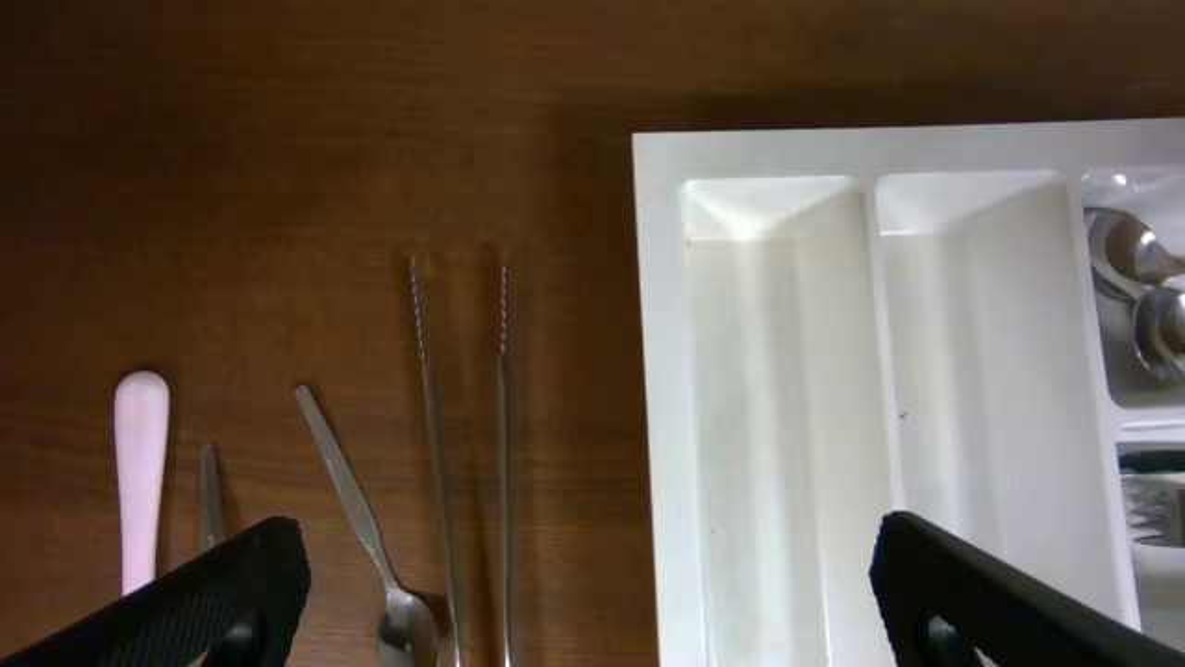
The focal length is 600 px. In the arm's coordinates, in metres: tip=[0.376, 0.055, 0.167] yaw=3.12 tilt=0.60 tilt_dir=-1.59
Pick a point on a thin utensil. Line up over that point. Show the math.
Thin utensil: at (417, 288)
Where the gripper would land: (591, 466)
Gap right in the image ≈ -0.081 m
Gap up in the image ≈ 0.079 m
Image right, in the arm's axes = (cos(yaw), sin(yaw)) = (cos(3.12), sin(3.12)) = (-1.000, 0.022)
Image up, in the arm's axes = (-sin(yaw), cos(yaw)) = (-0.022, -1.000)
Move = gap right × image right + gap up × image up = -0.081 × (-1.000, 0.022) + 0.079 × (-0.022, -1.000) = (0.079, -0.081) m
Goal = tip + move = (0.376, 0.055) + (0.079, -0.081) = (0.455, -0.026) m
Distance to move = √(0.079² + (-0.081)²) = 0.113 m
Lined up before moving (within 0.02 m)? 0.113 ≥ 0.02, so no
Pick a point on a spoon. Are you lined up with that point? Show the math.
Spoon: at (1134, 265)
Where the gripper would land: (591, 466)
Gap right in the image ≈ 0.238 m
Gap up in the image ≈ 0.089 m
Image right, in the arm's axes = (cos(yaw), sin(yaw)) = (cos(3.12), sin(3.12)) = (-1.000, 0.022)
Image up, in the arm's axes = (-sin(yaw), cos(yaw)) = (-0.022, -1.000)
Move = gap right × image right + gap up × image up = 0.238 × (-1.000, 0.022) + 0.089 × (-0.022, -1.000) = (-0.240, -0.084) m
Goal = tip + move = (0.376, 0.055) + (-0.240, -0.084) = (0.136, -0.029) m
Distance to move = √((-0.240)² + (-0.084)²) = 0.254 m
Lined up (within 0.02 m)? 0.254 ≥ 0.02, so no
